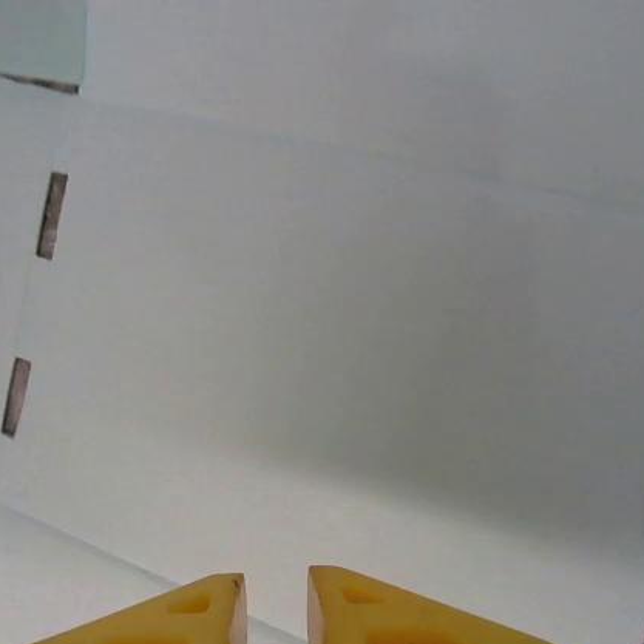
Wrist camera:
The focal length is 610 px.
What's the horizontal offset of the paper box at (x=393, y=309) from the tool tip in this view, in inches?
right: 0.9 inches
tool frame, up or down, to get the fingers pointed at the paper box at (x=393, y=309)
up
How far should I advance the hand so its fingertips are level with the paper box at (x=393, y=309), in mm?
45 millimeters
